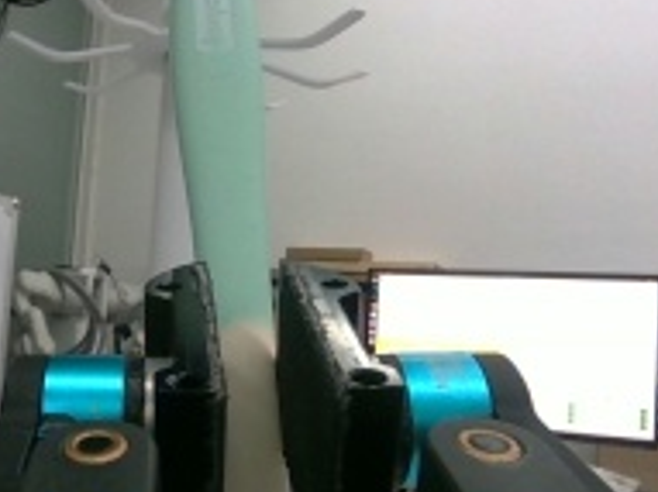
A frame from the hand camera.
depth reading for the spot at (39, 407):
0.08 meters.
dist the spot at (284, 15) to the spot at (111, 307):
1.55 meters.
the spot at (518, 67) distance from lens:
3.11 meters.
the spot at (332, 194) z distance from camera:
3.31 meters.
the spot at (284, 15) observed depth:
3.51 meters.
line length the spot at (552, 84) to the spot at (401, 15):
0.68 meters.
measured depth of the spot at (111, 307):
3.00 meters.
